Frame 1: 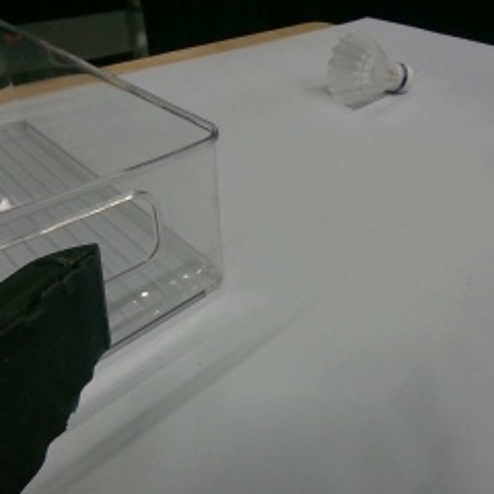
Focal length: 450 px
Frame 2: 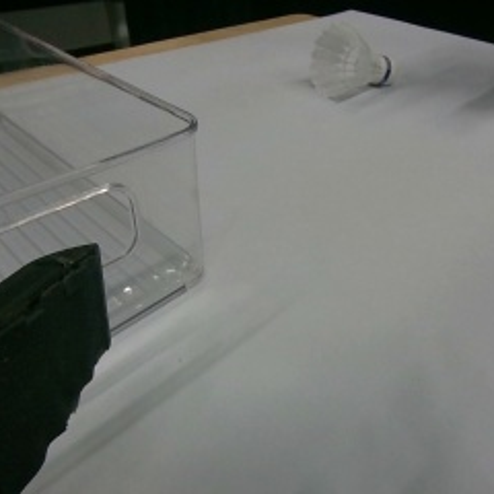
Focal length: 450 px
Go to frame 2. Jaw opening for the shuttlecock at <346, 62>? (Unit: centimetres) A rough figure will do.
About 6 cm across.

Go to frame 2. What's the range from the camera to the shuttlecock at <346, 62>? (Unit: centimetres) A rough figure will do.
It's roughly 40 cm from the lens.

